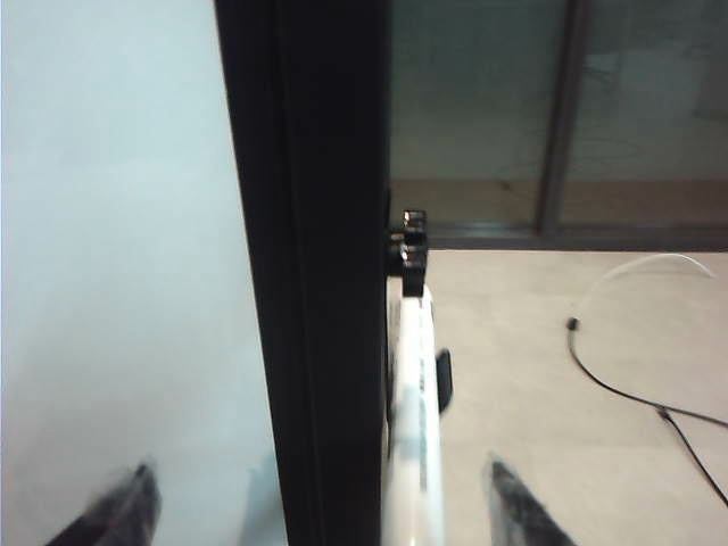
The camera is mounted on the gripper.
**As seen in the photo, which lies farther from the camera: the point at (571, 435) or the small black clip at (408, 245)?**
The point at (571, 435).

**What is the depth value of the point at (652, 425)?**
124.5 centimetres.

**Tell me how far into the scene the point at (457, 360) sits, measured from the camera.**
138.6 centimetres.

